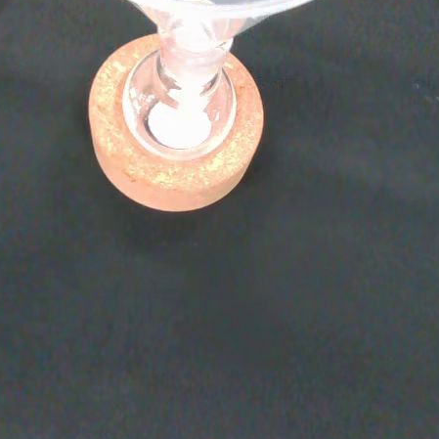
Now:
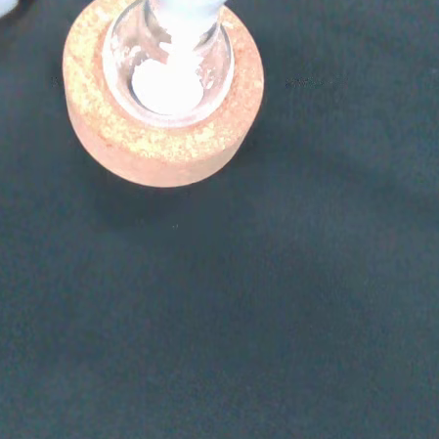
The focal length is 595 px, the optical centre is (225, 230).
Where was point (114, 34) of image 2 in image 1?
[132, 85]
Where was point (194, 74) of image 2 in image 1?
[202, 112]
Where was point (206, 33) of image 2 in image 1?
[210, 81]
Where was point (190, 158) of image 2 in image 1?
[203, 186]
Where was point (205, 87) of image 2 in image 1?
[213, 122]
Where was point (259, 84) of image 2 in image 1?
[259, 116]
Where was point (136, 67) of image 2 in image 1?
[151, 111]
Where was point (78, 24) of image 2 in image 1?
[99, 77]
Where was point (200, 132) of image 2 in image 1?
[211, 162]
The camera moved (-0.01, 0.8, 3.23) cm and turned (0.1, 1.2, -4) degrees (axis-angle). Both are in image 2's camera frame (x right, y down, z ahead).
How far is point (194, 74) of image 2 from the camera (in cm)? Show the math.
In image 1: (202, 112)
Lens distortion: small
Without the rotation = (202, 112) rotated by (-0.1, -1.2, 4) degrees = (198, 111)
Disparity in y = 111 − 74 = 37 px
Pixels from centre = 111 − 230 = -119 px
Depth = (focal length × move down − pixels from centre × move ahead) / disparity = (595 × 0.8 − (-119) × 3.23) / 37 = (476 − (-384.37)) / 37 = 860.37 / 37 = 23.3 cm
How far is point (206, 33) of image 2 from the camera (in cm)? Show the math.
In image 1: (210, 81)
Lens distortion: small
Without the rotation = (210, 81) rotated by (-0.1, -1.2, 4) degrees = (208, 81)
Disparity in y = 81 − 33 = 48 px
Pixels from centre = 81 − 230 = -149 px
Depth = (focal length × move down − pixels from centre × move ahead) / disparity = (595 × 0.8 − (-149) × 3.23) / 48 = (476 − (-481.27)) / 48 = 957.27 / 48 = 19.9 cm
